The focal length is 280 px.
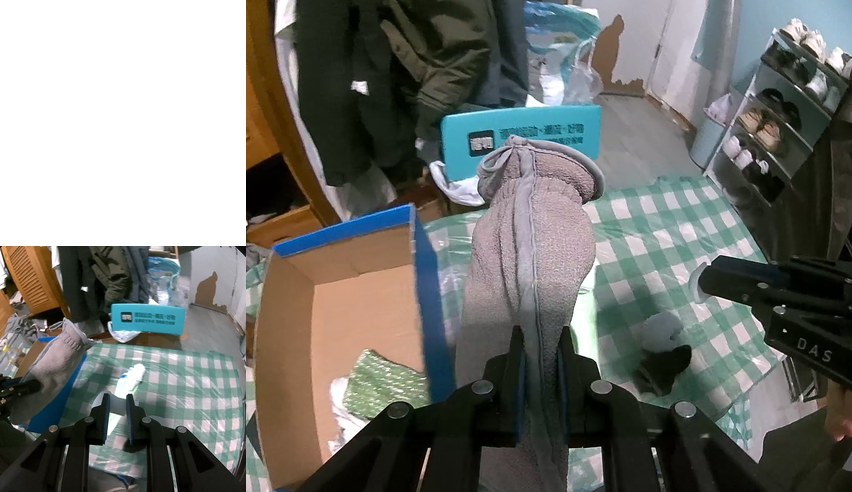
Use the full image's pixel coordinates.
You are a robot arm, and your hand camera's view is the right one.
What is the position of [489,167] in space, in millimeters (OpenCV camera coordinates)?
(-34, -45, 150)

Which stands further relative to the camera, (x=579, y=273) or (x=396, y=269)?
(x=396, y=269)

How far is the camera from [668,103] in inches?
62.03

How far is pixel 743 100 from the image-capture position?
2.769 feet

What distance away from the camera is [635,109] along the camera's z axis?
1557 mm

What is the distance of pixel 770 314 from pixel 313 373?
47.5 centimetres

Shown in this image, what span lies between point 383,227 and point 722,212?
0.595 metres

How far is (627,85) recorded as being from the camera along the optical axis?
161.0 centimetres

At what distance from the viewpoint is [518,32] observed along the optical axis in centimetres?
39.0

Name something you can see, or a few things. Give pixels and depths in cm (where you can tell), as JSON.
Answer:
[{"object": "grey terry towel mitt", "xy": [531, 248], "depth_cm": 12.5}, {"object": "shoe rack", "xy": [778, 117]}, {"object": "green patterned cloth", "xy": [382, 378], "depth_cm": 24.1}, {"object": "open cardboard box", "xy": [338, 283], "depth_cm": 32.0}, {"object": "black sock", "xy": [663, 364], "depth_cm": 29.6}]

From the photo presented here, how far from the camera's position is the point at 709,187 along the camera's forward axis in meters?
0.526

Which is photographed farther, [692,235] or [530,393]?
[692,235]

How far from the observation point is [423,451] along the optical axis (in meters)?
0.057

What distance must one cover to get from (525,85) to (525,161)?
1.420 ft

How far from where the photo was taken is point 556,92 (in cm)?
53.8

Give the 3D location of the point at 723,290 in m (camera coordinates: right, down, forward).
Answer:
(0.108, 0.026, 0.145)

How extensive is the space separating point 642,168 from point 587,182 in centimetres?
115.0

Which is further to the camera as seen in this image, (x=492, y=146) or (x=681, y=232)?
(x=492, y=146)
